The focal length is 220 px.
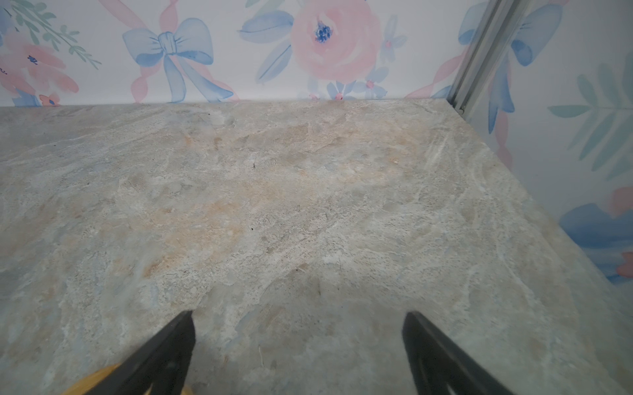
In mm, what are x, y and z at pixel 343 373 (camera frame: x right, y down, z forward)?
(29, 109, 146)

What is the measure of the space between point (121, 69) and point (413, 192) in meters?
0.508

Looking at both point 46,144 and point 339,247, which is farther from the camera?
point 46,144

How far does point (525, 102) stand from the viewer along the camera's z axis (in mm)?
307

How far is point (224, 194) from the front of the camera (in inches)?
9.94

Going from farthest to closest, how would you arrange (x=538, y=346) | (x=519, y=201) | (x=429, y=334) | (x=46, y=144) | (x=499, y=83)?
(x=499, y=83) > (x=46, y=144) > (x=519, y=201) > (x=538, y=346) > (x=429, y=334)

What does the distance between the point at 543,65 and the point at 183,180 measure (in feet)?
1.559

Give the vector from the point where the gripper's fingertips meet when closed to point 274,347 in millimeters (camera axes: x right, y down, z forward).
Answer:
(-17, 49, 63)

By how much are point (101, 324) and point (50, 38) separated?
0.459 meters

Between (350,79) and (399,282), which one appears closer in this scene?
(399,282)

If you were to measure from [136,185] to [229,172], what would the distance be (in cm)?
10.8

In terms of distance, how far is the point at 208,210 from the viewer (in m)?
0.237

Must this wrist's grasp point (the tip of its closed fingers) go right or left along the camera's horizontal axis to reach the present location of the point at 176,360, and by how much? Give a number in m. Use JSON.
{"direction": "left", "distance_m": 0.044}

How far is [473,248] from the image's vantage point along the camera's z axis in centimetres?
20.2

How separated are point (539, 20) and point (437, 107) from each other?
138 mm

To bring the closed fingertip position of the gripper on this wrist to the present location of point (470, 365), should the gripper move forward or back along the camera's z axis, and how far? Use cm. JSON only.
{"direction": "back", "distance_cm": 3.2}

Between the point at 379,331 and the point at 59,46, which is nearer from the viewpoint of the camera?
the point at 379,331

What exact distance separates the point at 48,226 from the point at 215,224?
6.82 inches

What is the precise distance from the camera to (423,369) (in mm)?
81

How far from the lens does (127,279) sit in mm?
191

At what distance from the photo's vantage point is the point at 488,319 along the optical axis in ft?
0.541

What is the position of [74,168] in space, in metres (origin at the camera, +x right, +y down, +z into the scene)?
(-0.291, -0.036, 0.287)

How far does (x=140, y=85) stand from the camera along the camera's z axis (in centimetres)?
41.0

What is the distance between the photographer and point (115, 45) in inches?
14.49

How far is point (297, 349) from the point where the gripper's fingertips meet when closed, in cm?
7.9

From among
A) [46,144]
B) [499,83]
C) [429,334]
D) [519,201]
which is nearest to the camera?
[429,334]

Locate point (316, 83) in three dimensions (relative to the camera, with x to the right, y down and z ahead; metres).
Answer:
(0.031, -0.197, 0.409)
